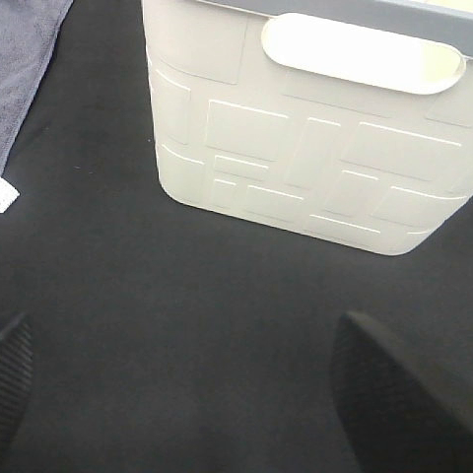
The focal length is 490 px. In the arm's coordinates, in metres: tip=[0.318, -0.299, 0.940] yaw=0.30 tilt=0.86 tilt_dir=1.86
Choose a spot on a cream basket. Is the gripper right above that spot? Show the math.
Cream basket: at (311, 148)
Going straight down, the gripper lands at: (172, 430)
Offset right in the picture ≈ 0.082 m
Offset up in the picture ≈ 0.145 m
Picture right, in the arm's axes = (cos(yaw), sin(yaw)) = (cos(0.30), sin(0.30)) = (0.955, 0.296)
Picture up, in the arm's axes = (-sin(yaw), cos(yaw)) = (-0.296, 0.955)
Move = offset right × picture right + offset up × picture up = 0.082 × (0.955, 0.296) + 0.145 × (-0.296, 0.955) = (0.035, 0.163) m
Target = tip + move = (0.318, -0.299) + (0.035, 0.163) = (0.353, -0.136) m
Distance to move = √(0.035² + 0.163²) = 0.167 m
Lined up (within 0.02 m)? 0.167 ≥ 0.02, so no
